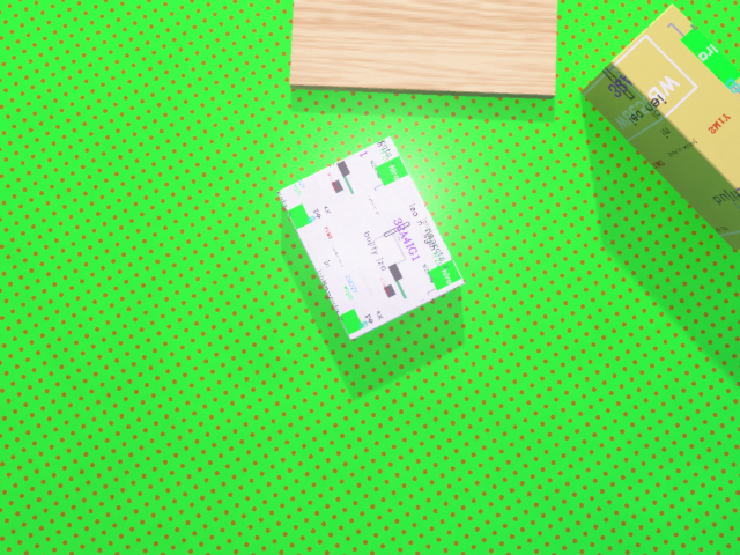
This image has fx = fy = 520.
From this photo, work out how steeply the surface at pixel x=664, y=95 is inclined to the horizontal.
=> 0 degrees
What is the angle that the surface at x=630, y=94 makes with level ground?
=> 90 degrees
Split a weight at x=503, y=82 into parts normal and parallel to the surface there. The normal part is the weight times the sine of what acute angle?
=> 90 degrees
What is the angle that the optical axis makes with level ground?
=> 87 degrees
